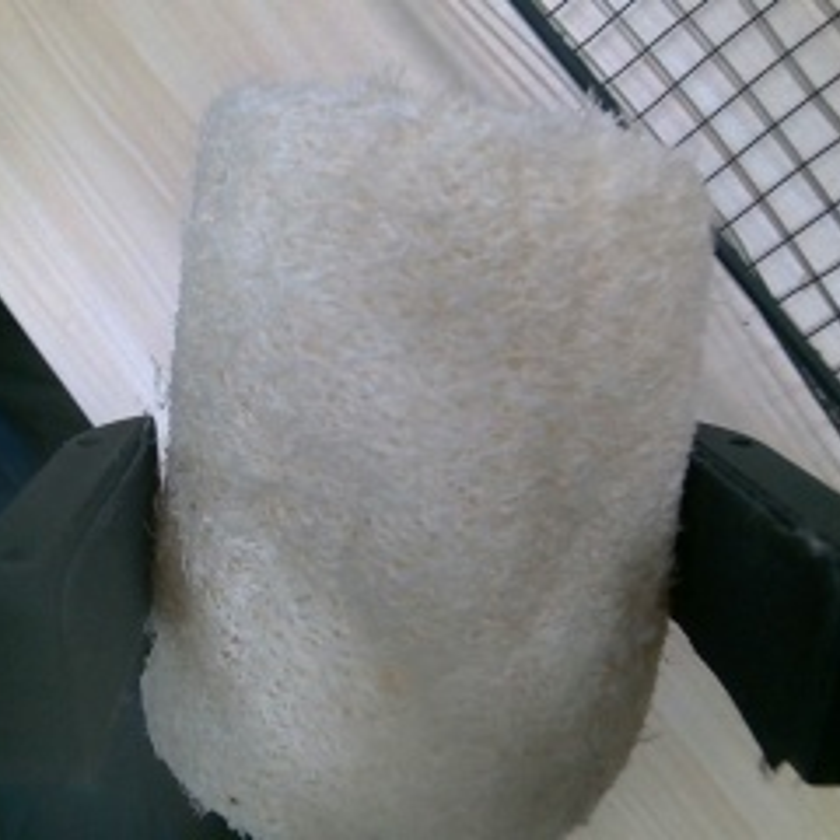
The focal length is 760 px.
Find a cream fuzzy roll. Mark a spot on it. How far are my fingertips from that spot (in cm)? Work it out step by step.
Where the fingertips would meet: at (395, 463), depth: about 11.2 cm
Cream fuzzy roll: at (446, 271), depth: about 6.7 cm
Ahead = object depth - fingertip depth = 6.7 - 11.2 = -4.5 cm
Right of the fingertips: about 0.1 cm
Down from the fingertips: about -2.0 cm
Straight-line distance = sqrt(ahead^2 + right^2 + down^2) = sqrt((-4.5)^2 + 0.1^2 + (-2.0)^2) = 4.9 cm
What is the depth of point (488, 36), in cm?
22.8
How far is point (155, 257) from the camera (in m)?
0.278
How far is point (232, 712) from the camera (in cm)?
8.1
